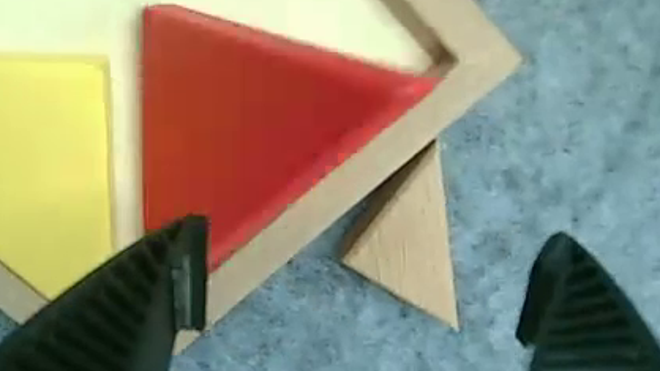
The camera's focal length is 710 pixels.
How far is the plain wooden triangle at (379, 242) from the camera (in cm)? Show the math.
Actual span ≈ 2.3 cm
Edge pixels: (341, 246), (447, 235)
Span in the image = √((447 - 341)² + (246 - 235)²) = 107 px
Distance = focal length · actual span / span in the image = 710 · 2.3 / 107 = 15.3 cm
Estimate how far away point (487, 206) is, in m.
0.165
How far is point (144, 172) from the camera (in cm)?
15.7
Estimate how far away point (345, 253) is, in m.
0.159
